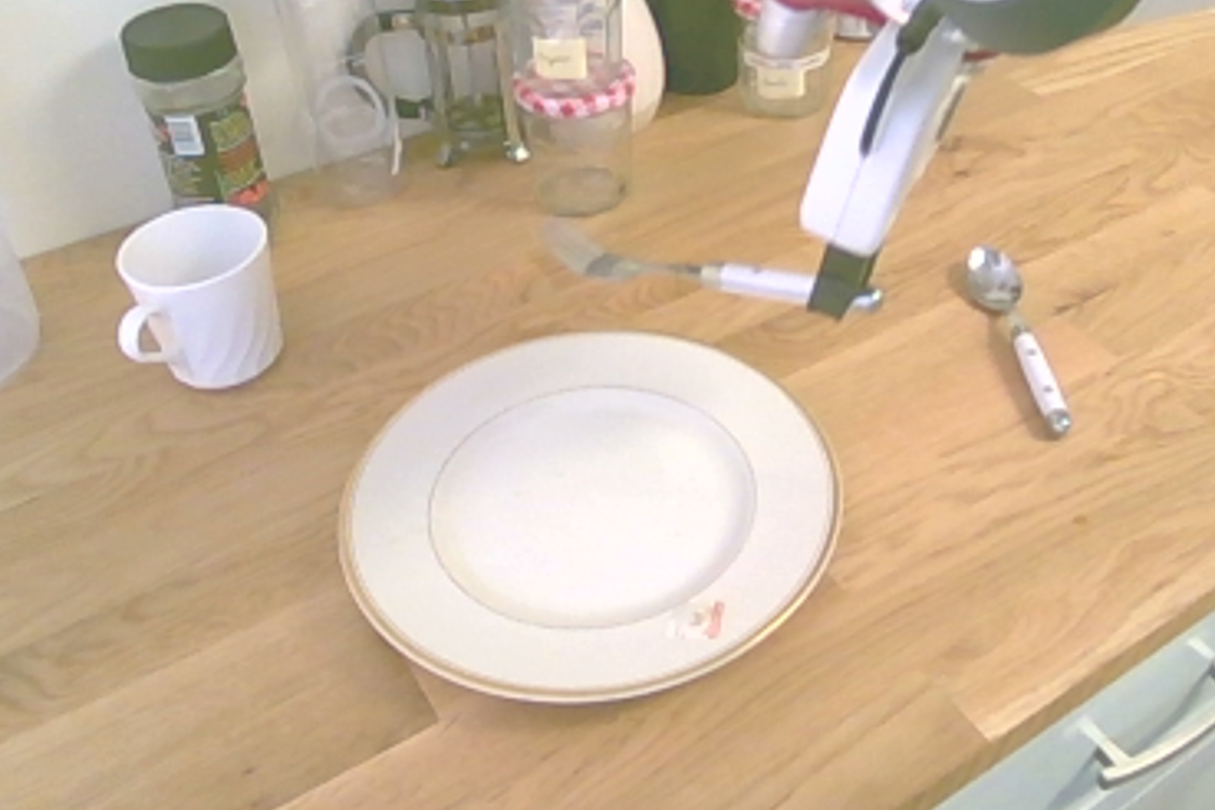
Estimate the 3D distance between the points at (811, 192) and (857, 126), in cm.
3.3
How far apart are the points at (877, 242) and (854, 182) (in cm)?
2.7
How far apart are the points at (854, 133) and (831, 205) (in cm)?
3.1
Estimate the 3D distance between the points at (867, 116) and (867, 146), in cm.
1.2
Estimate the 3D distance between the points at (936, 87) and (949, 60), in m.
0.025
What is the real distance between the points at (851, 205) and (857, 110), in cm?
3.8
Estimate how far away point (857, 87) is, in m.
0.486
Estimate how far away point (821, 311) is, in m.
0.638
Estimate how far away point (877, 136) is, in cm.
48.0
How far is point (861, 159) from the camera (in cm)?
48.3
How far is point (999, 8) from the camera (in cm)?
37.3
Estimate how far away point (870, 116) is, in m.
0.469
